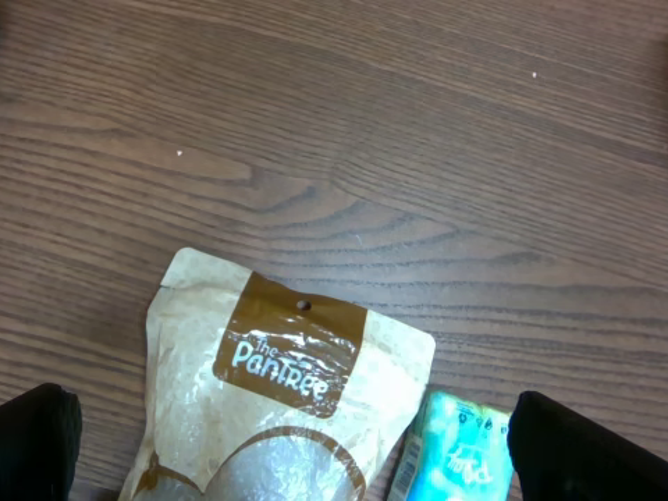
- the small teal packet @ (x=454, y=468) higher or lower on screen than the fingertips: lower
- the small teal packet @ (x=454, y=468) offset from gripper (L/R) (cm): 8.4 right
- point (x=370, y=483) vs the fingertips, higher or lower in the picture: lower
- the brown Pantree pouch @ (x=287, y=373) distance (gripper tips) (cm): 13.7
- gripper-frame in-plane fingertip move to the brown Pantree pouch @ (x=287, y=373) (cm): 0.1 left / 8.4 down
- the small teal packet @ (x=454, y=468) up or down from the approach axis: down
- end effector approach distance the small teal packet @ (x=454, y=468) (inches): 3.4
